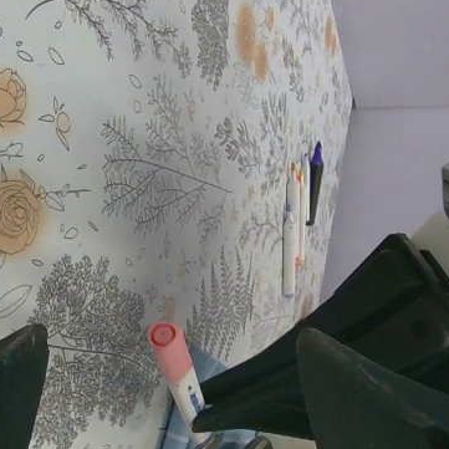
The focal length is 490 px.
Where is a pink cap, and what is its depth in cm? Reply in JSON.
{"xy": [167, 338], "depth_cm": 17.4}
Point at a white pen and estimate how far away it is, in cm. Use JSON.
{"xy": [291, 195], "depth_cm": 50.4}
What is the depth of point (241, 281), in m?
0.413
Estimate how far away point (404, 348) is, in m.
0.206
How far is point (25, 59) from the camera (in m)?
0.166
